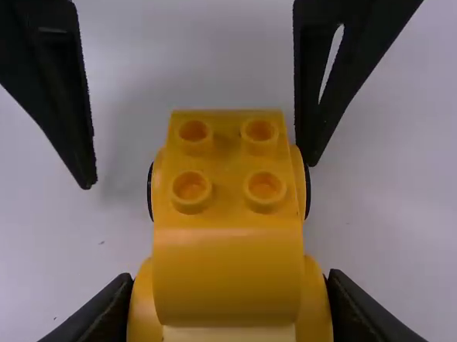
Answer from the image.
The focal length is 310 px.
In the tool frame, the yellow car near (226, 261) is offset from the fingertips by 1 millimeter to the left, 27 millimeters up and 17 millimeters back.
